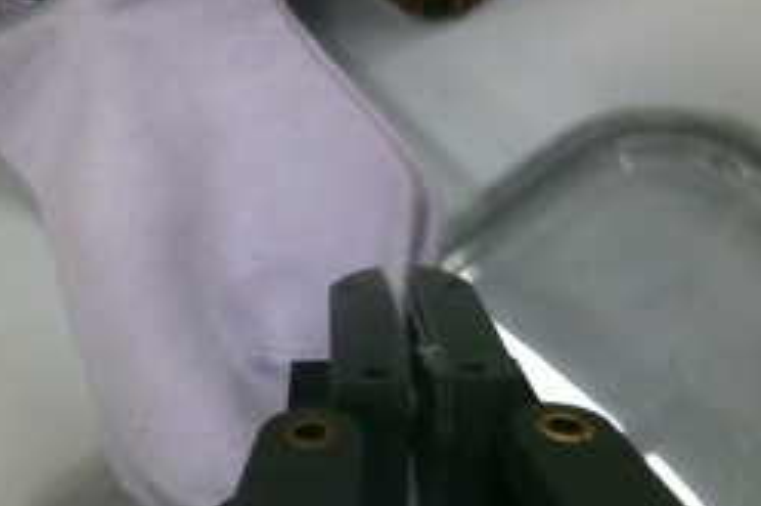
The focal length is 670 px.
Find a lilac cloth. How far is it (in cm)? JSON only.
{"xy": [216, 170], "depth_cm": 15.1}
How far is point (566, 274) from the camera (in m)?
0.14
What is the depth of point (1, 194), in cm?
19.3
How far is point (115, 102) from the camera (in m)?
0.16
